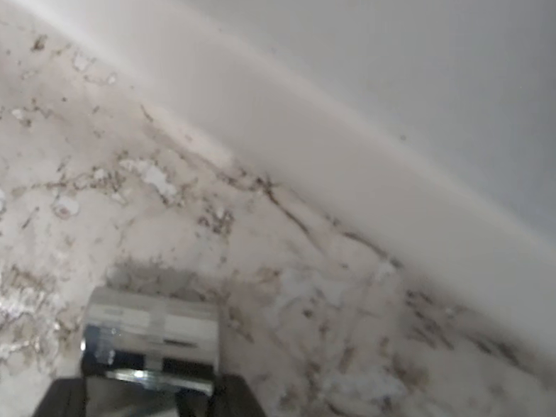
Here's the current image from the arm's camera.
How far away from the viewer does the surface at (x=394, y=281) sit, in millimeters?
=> Roughly 107mm.
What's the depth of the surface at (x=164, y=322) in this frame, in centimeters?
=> Roughly 9.2cm.
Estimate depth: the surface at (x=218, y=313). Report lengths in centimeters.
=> Roughly 9.7cm.
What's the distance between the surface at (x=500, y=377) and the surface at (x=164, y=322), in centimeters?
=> Roughly 6.6cm.
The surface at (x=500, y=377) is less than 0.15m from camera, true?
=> Yes.
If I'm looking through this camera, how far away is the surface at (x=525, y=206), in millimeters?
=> Roughly 105mm.
